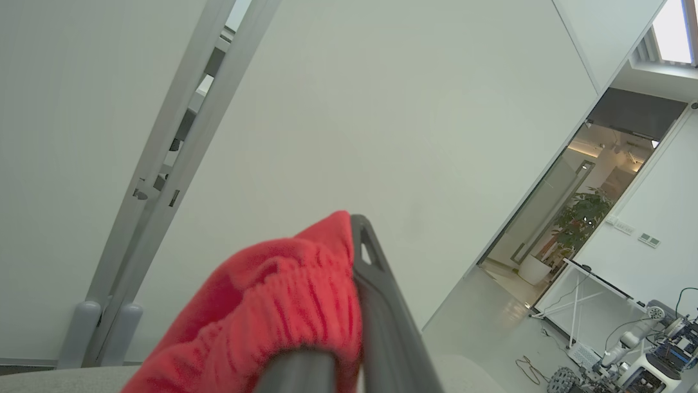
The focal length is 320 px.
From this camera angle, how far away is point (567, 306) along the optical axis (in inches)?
125.87

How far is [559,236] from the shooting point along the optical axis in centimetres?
377.7

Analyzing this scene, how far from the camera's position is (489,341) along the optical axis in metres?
2.303

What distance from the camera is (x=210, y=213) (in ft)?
1.967

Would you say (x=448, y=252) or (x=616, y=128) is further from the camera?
(x=616, y=128)

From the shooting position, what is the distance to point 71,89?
16.20 inches

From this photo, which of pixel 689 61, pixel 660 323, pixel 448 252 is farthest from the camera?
pixel 689 61

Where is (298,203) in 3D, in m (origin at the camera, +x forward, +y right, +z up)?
(0.681, -0.108, -0.016)

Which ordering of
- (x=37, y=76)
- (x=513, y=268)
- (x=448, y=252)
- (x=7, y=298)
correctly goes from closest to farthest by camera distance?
(x=37, y=76) → (x=7, y=298) → (x=448, y=252) → (x=513, y=268)

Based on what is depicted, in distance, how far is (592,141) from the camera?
148.55 inches

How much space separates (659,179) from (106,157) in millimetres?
4091

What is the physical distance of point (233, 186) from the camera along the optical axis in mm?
595

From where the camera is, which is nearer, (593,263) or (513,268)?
(593,263)

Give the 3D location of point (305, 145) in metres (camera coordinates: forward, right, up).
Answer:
(0.623, -0.085, 0.101)

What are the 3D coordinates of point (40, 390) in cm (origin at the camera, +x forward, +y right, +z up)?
(29.2, -31.2, -19.6)

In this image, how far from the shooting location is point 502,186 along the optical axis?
101.8cm

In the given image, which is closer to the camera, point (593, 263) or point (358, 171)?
point (358, 171)

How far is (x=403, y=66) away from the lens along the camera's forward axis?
0.640m

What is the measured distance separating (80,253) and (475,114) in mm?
889

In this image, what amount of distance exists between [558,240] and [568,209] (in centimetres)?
38.3

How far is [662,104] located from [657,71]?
46.6 cm

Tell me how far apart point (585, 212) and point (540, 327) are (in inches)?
55.36

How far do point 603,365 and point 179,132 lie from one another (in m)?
2.289
